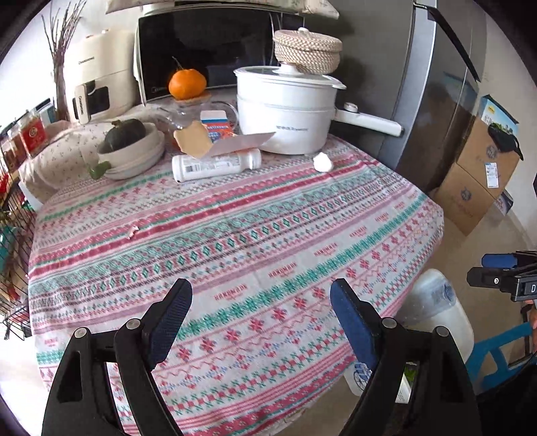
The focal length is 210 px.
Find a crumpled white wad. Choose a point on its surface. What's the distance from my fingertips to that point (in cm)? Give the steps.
Where the fingertips would meet: pixel (262, 280), depth ≈ 13.1 cm
Crumpled white wad: pixel (323, 161), depth ≈ 38.2 cm
Forward = object depth - fingertip depth = 38.2 - 13.1 = 25.1 cm
Right of the fingertips ≈ 12.0 cm
Down from the fingertips ≈ -16.3 cm
Total distance = √(forward² + right² + down²) = √(25.1² + 12.0² + (-16.3)²) = 32.2 cm
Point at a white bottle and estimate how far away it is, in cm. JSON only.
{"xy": [215, 166], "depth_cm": 34.1}
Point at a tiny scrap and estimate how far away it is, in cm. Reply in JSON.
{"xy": [132, 230], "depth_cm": 27.5}
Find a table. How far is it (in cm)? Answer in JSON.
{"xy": [235, 235], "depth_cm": 28.2}
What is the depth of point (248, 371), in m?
0.167
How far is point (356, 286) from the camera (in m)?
0.240
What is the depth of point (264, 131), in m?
0.380
